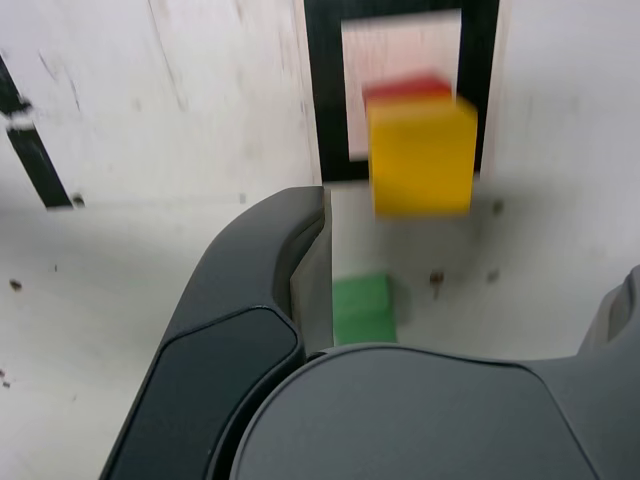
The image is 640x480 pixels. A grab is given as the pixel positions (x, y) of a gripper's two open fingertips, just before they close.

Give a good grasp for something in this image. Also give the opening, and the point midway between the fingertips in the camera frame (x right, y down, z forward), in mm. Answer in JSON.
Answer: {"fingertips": [[343, 149], [480, 137]], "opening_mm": 62, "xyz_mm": [43, -44, 178]}

